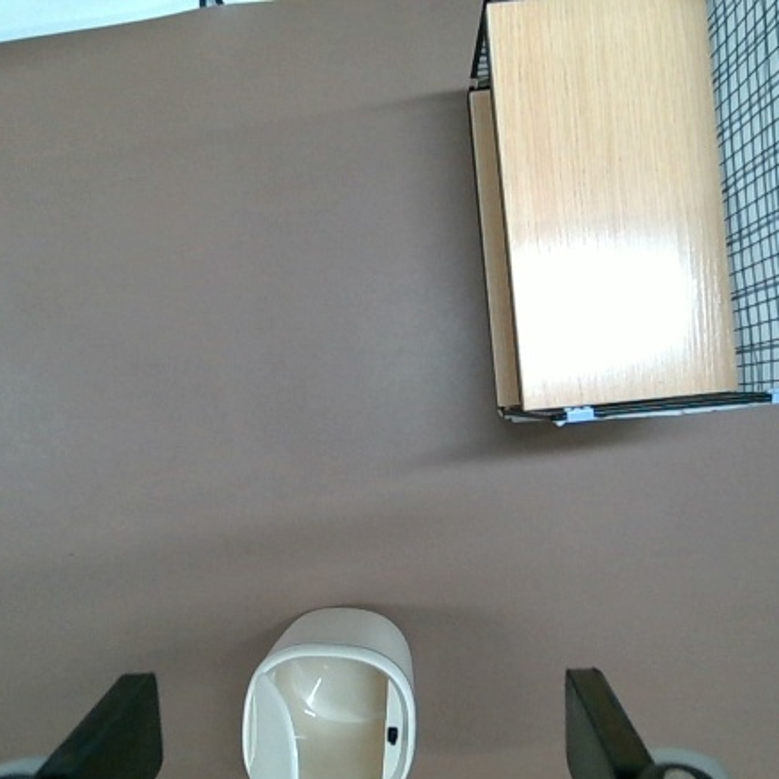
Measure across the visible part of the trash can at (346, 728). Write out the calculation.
Physical size ≈ 13.5 cm
Edges: (241, 736), (415, 724)
Size in the image = sqrt((415 - 241)^2 + (736 - 724)^2) = 174 px
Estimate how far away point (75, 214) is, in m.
0.650
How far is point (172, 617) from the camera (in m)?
0.661
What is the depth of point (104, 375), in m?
0.654
